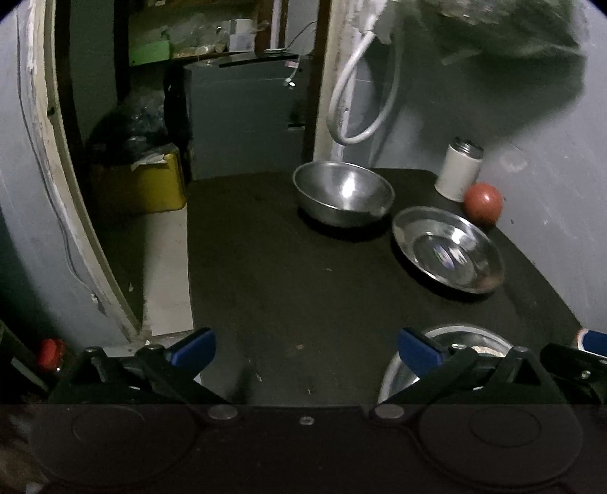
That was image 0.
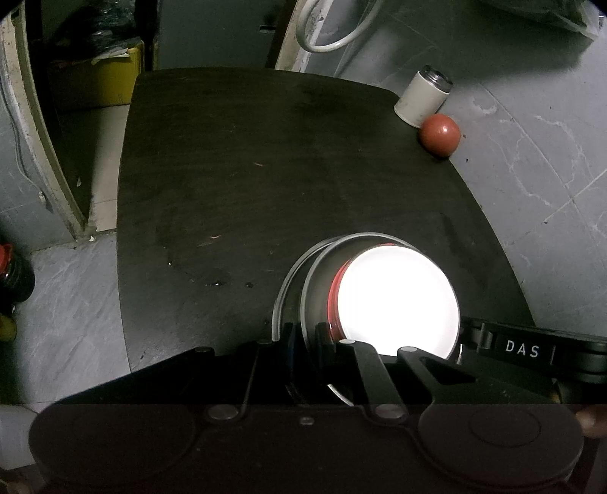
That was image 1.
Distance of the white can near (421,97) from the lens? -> 39 centimetres.
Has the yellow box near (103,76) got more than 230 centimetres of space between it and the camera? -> No.
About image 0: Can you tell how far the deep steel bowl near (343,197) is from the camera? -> 37 centimetres.
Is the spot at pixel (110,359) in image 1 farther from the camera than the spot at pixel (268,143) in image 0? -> No.
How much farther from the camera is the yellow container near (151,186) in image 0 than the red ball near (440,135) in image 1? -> 100 centimetres.
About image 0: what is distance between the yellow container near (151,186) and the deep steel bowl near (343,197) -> 139 centimetres.
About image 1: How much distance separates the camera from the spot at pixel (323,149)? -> 32 centimetres.
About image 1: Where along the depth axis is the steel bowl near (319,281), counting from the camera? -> 17 centimetres.
